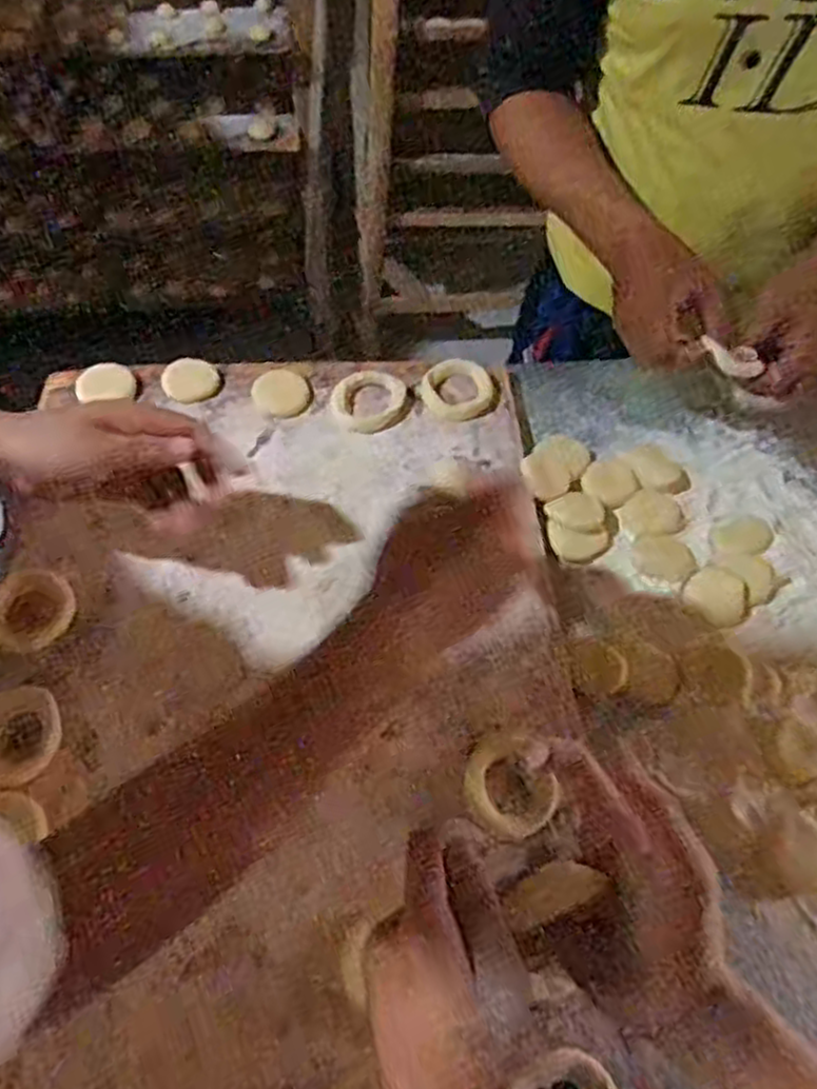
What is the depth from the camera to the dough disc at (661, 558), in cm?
65.0
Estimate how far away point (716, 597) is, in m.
0.62
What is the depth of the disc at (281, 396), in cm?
71.3
